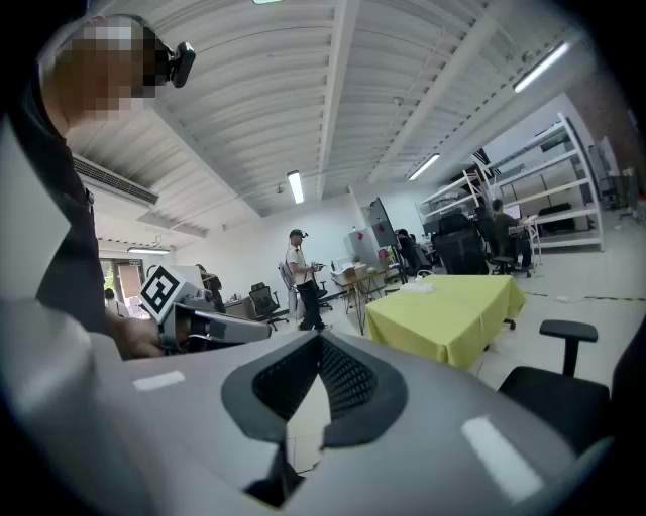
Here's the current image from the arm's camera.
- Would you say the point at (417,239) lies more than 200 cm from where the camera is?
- Yep.
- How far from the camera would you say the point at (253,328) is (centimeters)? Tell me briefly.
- The camera sees the point at (253,328) at a depth of 18.2 cm.
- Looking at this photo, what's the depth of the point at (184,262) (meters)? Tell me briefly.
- The estimated depth of the point at (184,262) from the camera is 3.647 m.
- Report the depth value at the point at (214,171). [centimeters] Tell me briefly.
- The point at (214,171) is at a depth of 165.7 cm.
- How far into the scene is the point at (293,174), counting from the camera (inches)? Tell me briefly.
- In this image, the depth of the point at (293,174) is roughly 84.1 in.
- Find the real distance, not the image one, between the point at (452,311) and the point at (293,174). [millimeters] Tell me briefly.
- The straight-line distance between the point at (452,311) and the point at (293,174) is 2414 mm.
